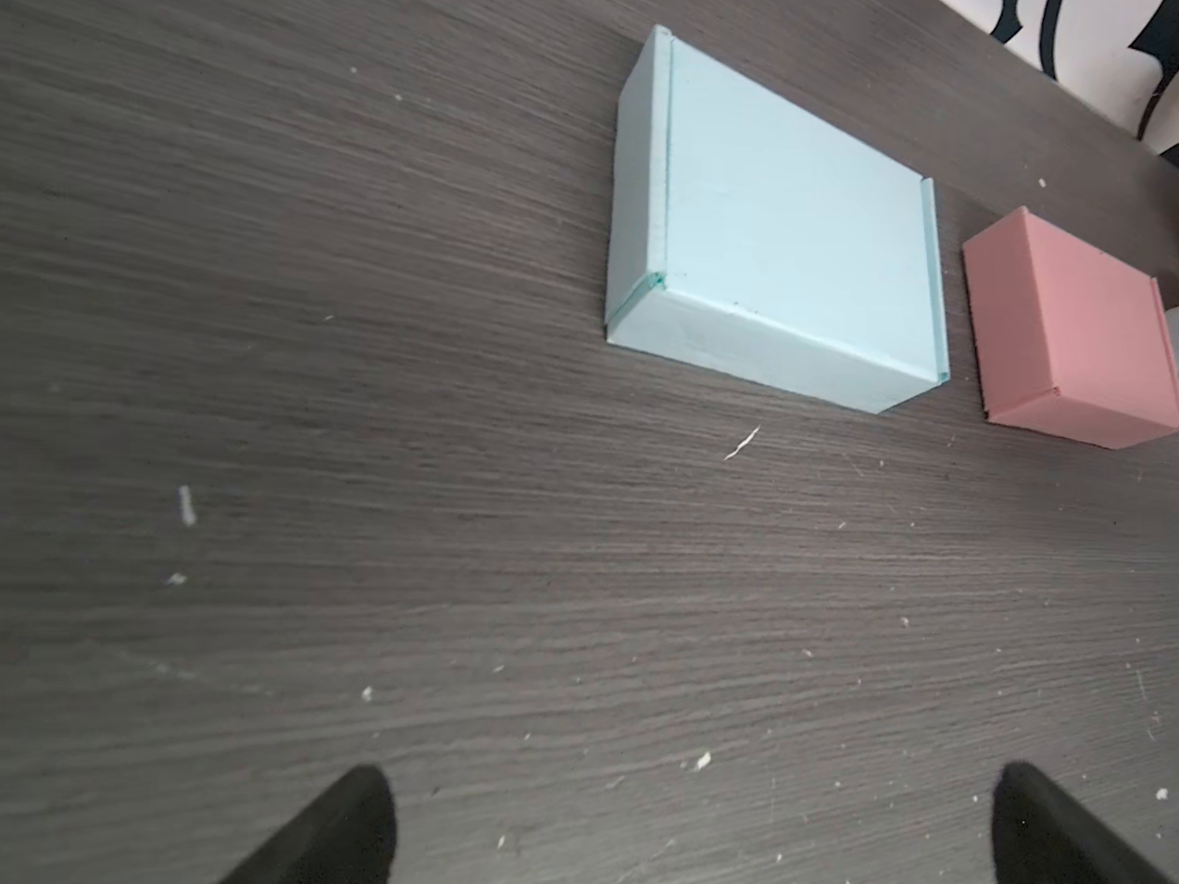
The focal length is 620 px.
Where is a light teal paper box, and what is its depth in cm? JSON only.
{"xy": [777, 246], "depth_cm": 24.7}
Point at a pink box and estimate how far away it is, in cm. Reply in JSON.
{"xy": [1067, 316], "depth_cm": 35.1}
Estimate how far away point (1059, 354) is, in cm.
33.7
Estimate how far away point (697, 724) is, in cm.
22.9
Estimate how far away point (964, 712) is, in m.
0.300
